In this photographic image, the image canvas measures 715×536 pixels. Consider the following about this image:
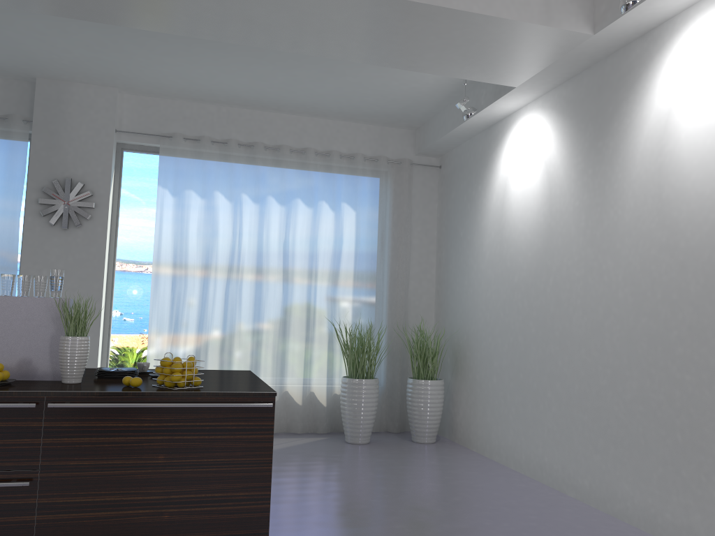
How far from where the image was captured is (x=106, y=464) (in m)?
2.96

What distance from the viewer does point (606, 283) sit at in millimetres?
4330

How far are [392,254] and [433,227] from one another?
62cm

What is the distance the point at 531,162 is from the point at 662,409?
242 cm

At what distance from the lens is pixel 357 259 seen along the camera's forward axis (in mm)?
6909

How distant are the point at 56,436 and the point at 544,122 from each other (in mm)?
4276

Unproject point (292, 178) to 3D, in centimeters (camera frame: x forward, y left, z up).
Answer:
(683, 71, 99)

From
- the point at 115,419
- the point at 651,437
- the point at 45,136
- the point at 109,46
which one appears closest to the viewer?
the point at 115,419

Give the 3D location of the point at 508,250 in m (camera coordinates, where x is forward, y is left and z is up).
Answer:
(5.66, -1.38, 0.16)

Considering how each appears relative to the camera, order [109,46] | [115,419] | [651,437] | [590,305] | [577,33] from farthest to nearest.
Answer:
[109,46], [590,305], [577,33], [651,437], [115,419]

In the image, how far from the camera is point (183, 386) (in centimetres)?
322

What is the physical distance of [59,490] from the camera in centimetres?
290

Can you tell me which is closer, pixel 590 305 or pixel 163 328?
pixel 590 305

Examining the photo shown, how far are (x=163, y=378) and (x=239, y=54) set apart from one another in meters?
3.24

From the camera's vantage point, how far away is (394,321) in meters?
7.01

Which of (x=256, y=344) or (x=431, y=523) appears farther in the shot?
(x=256, y=344)

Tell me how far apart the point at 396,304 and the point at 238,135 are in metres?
2.56

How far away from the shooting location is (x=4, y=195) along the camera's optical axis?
5983 millimetres

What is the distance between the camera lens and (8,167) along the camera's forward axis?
601cm

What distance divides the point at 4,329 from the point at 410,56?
127 inches

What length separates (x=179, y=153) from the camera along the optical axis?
6.46 meters

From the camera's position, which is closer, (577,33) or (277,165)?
(577,33)

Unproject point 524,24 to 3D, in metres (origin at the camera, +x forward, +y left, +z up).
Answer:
(4.03, -1.08, 1.59)
